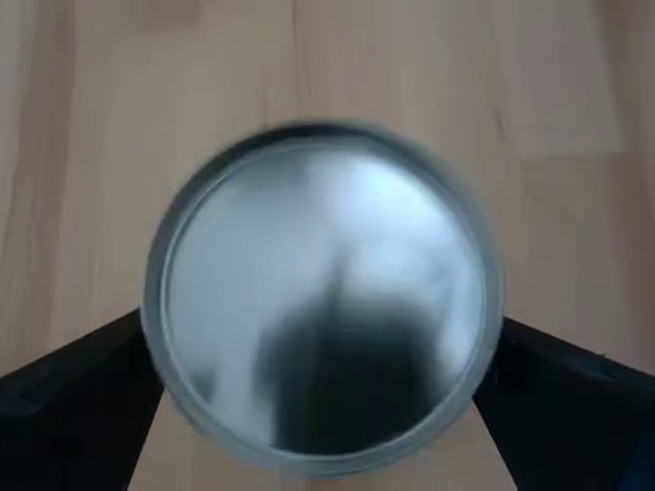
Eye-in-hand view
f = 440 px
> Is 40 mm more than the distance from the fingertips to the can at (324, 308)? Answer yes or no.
Yes.
